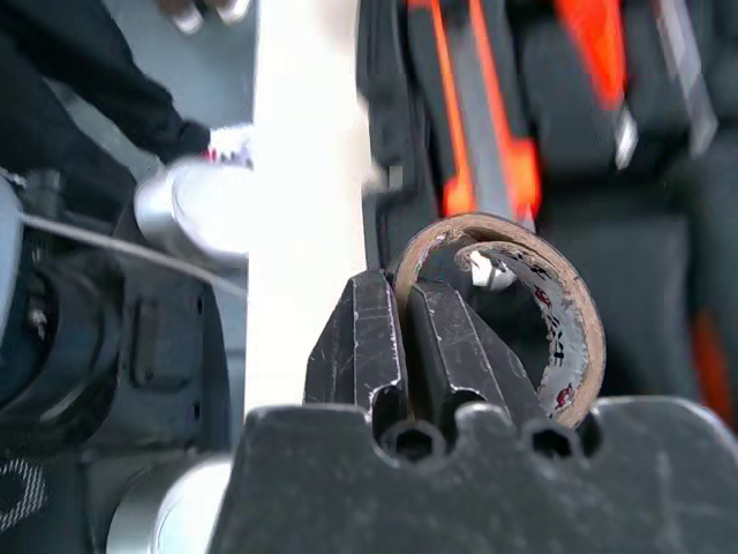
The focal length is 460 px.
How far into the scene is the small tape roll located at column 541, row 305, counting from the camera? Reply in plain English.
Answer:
10.2 cm.
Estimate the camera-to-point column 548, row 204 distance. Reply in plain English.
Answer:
Its depth is about 14.1 cm.
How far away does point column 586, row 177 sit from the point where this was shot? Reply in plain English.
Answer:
Its depth is about 13.7 cm.
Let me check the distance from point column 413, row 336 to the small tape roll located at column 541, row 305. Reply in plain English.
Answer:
approx 4.1 cm
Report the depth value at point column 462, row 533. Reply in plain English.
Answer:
The depth is 3.8 cm.
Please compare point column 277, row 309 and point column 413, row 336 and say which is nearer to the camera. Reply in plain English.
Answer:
point column 413, row 336
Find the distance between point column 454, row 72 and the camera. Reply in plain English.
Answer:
Depth: 15.1 cm.
